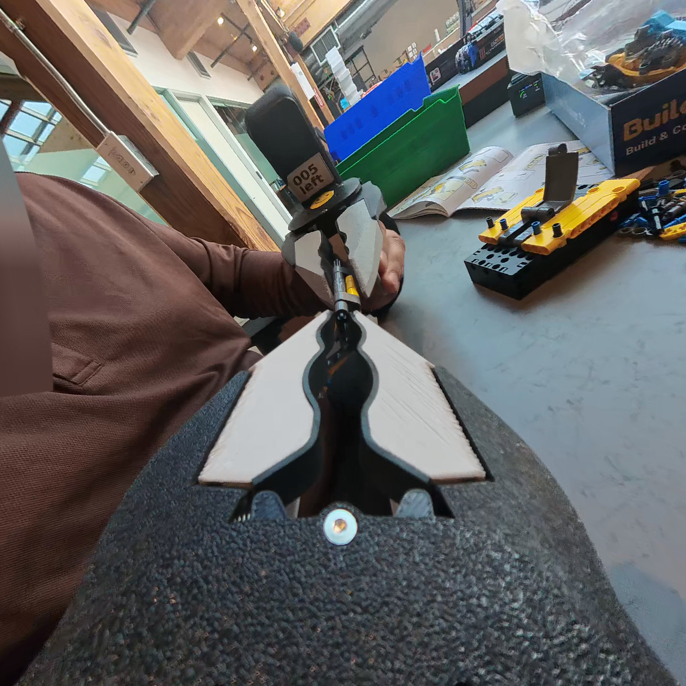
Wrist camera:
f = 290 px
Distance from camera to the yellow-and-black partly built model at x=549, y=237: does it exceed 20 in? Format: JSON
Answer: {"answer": false}
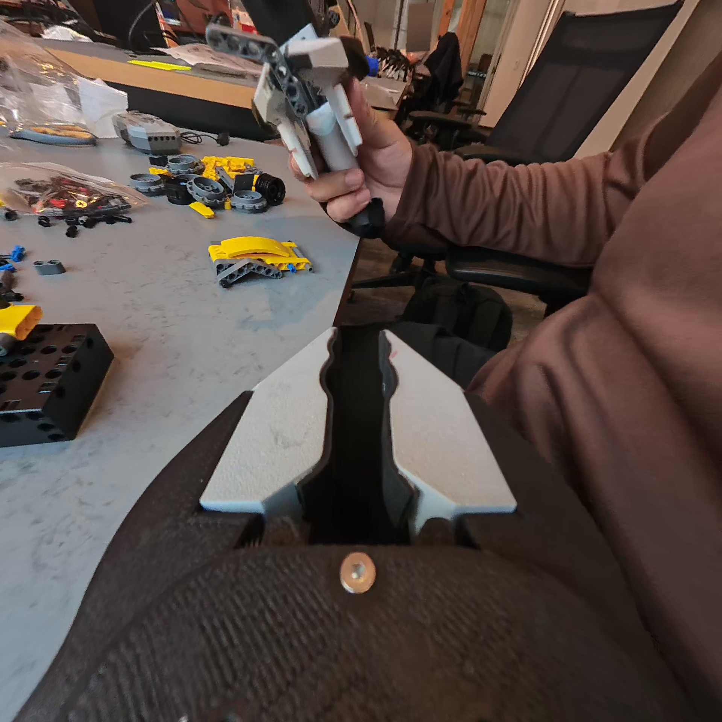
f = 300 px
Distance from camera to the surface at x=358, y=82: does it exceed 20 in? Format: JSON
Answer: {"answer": false}
